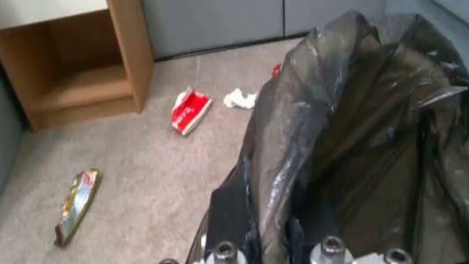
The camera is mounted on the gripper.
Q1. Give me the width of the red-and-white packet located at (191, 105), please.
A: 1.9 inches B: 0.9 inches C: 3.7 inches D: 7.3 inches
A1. C

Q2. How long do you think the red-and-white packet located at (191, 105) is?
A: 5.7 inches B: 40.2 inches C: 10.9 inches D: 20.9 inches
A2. A

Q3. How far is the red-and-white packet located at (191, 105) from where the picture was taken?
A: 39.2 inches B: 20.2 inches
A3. A

